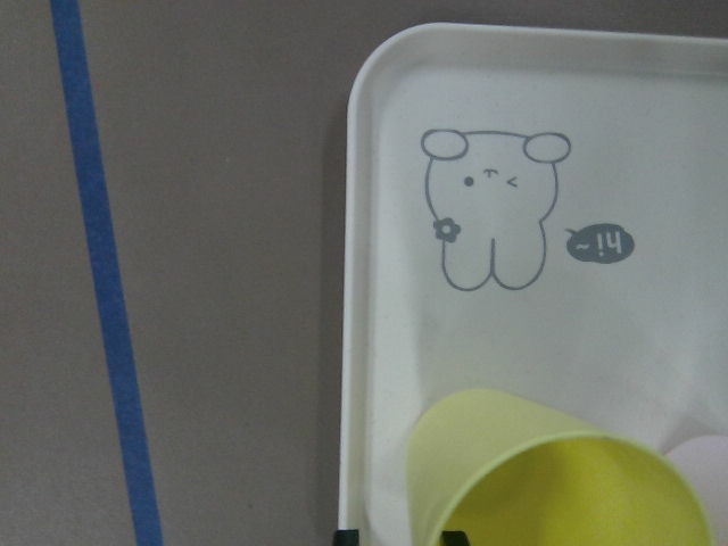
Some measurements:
From the camera, how far is pixel (643, 246)?
21.6 centimeters

Please give distance of pixel (643, 246) from pixel (512, 306).
6.0 centimeters

does the camera sit more than 10 centimeters from pixel (214, 158)
yes

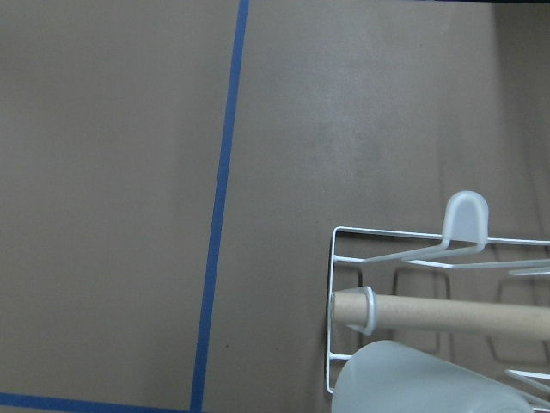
From the camera, how far is pixel (428, 84)?
38.0 centimeters

Please give distance of pixel (428, 84) from pixel (430, 369).
27.5 centimeters

does the camera sit more than 78 centimeters from pixel (492, 243)
no

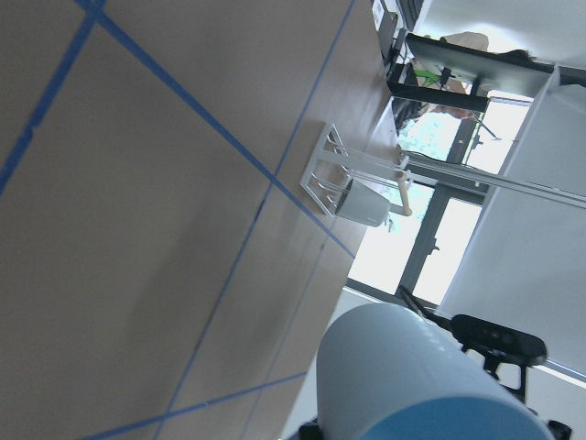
From the camera, how far is pixel (304, 209)?
85.0 centimeters

Please give distance of pixel (387, 133) from pixel (351, 48).
49.0 centimeters

does the camera sit more than 200 centimeters from pixel (416, 88)
no

